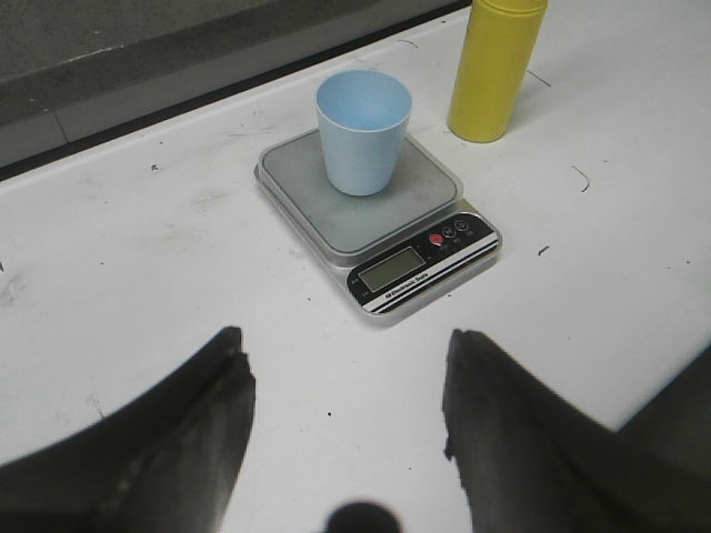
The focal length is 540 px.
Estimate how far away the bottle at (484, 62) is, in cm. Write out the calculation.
Actual size ≈ 6.2 cm
Opposite edges: (461, 55), (523, 75)
Size in pixels = √((523 − 461)² + (75 − 55)²) = 65 px
Distance from the camera = focal length × actual size / size in pixels = 540 × 6.2 / 65 = 51.5 cm
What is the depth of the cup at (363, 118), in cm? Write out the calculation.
Actual size ≈ 10.0 cm
Opposite edges: (363, 70), (363, 194)
Size in pixels = 194 − 70 = 124 px
Distance from the camera = focal length × actual size / size in pixels = 540 × 10.0 / 124 = 43.5 cm
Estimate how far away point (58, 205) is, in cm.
49.7
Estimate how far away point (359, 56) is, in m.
0.668
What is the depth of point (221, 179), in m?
0.527
